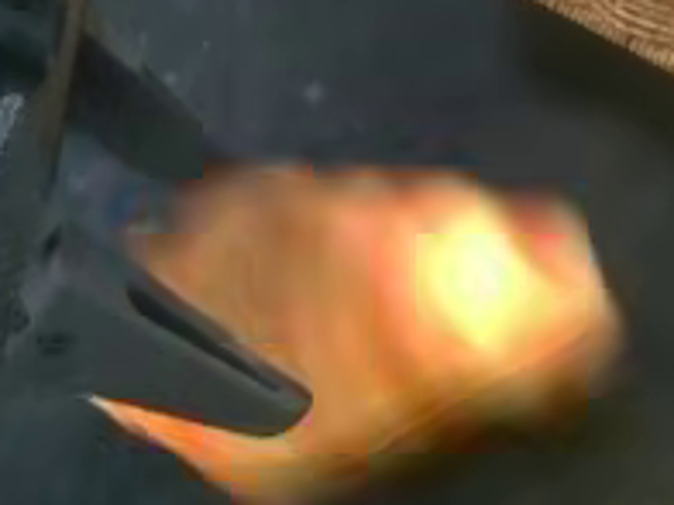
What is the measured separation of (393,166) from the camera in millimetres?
355

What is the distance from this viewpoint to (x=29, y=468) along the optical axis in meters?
0.344

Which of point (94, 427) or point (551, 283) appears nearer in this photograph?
point (551, 283)

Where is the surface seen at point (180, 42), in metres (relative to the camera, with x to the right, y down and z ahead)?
(-0.055, -0.075, 0.396)

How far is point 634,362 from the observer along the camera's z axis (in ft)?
1.023

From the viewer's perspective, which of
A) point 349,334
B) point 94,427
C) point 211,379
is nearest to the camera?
point 211,379

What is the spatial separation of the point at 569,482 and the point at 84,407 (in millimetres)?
149

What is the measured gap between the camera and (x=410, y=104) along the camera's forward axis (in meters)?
0.363

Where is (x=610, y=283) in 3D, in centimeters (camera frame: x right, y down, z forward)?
(7.9, 0.9, 32.2)

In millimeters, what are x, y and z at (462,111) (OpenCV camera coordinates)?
(41, -45, 357)

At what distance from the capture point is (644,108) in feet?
1.120

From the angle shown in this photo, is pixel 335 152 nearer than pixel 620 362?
No

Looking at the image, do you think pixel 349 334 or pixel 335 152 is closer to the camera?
pixel 349 334

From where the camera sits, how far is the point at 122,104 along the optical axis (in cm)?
29.5

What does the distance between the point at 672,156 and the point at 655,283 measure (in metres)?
0.041

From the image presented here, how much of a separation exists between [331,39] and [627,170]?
111 mm

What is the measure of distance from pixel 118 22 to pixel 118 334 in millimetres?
210

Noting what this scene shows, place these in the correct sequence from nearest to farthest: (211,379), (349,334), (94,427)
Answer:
1. (211,379)
2. (349,334)
3. (94,427)

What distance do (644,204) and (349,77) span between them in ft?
0.352

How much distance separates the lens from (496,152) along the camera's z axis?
0.348 m

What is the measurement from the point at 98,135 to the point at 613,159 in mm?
153

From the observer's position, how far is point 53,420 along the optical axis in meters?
0.349

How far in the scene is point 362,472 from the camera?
31.5cm
